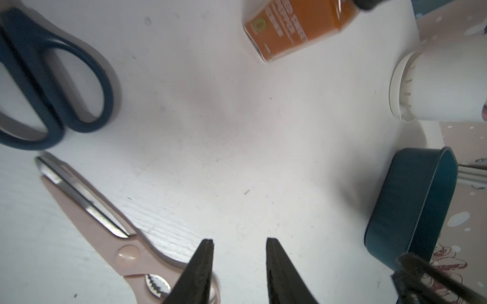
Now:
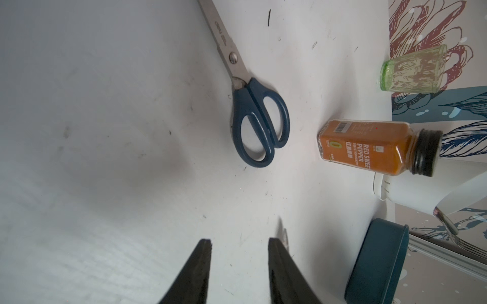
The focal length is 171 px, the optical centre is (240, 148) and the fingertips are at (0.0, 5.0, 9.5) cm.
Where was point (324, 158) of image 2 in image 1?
[265, 58]
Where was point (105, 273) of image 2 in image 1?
out of view
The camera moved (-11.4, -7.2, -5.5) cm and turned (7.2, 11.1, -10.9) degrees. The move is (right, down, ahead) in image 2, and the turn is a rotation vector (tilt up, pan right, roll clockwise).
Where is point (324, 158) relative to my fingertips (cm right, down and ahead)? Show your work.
Same point in image 1: (265, 58)
Lens distortion: small
Corrected for the turn = (265, 58) rotated by (-7.2, -11.1, 10.9) degrees = (245, 88)
Parallax in x = 245 - 324 = -79 px
Pixels from centre = 245 - 240 = 5 px
Depth = (focal length * move right - pixels from centre * move ahead) / parallax = (171 * (-11.4) - 5 * (-5.5)) / (-79) = (-1949.4 - (-27.5)) / (-79) = -1921.9 / (-79) = 24.3 cm
Right of the camera: about 11.9 cm
Down from the camera: about 1.2 cm
From the fingertips = (right, down, depth) - fingertips = (11.9, 1.2, 24.3) - (0.0, 5.0, 9.5) = (11.9, -3.8, 14.8) cm
Between the fingers? no
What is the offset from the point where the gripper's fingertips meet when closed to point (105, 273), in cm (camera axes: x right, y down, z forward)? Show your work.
Same point in image 1: out of view, so can't triangulate
Estimated depth: about 10.3 cm
Right of the camera: about -8.2 cm
Down from the camera: about 7.1 cm
From the fingertips = (right, down, depth) - fingertips = (-8.2, 7.1, 10.3) - (0.0, 5.0, 9.5) = (-8.2, 2.1, 0.8) cm
Between the fingers? no
